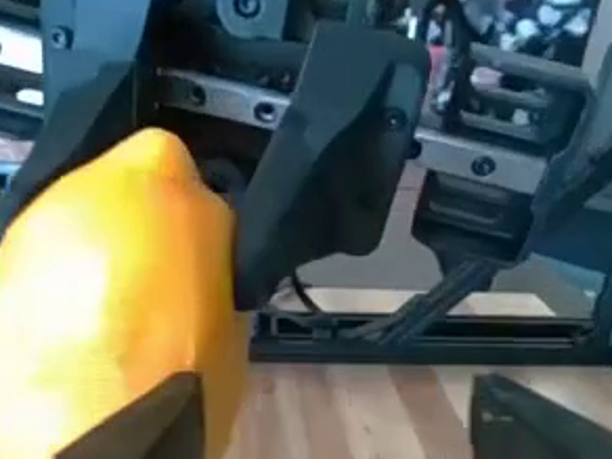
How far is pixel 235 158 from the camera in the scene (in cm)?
20.3

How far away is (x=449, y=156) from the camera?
0.188 m

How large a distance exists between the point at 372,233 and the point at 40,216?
89mm

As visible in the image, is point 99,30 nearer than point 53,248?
No

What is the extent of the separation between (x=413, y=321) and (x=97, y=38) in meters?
0.496

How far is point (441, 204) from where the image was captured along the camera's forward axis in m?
0.206

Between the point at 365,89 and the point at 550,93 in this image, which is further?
the point at 550,93

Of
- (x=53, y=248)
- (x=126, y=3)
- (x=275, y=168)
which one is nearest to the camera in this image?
(x=53, y=248)

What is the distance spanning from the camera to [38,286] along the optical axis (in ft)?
0.389

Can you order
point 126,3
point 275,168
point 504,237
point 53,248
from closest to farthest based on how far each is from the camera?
point 53,248 → point 275,168 → point 126,3 → point 504,237

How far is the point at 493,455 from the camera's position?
3.74 inches

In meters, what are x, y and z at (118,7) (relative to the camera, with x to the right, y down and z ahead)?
(-0.047, -0.055, 0.172)

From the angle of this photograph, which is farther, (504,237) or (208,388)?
(504,237)

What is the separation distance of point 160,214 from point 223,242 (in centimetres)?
1.4

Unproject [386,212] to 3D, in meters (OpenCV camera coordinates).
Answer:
(0.021, -0.004, 0.182)

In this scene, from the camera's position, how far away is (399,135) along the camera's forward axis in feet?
0.565

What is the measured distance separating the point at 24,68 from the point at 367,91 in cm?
10.2

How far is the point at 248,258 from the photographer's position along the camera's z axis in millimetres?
132

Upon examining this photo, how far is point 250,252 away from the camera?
5.20 inches

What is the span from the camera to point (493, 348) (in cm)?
63.9

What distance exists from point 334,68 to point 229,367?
74 mm

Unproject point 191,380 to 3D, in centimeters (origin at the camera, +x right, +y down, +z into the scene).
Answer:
(-1.7, 2.3, 10.1)

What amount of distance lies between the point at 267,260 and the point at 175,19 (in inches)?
3.55
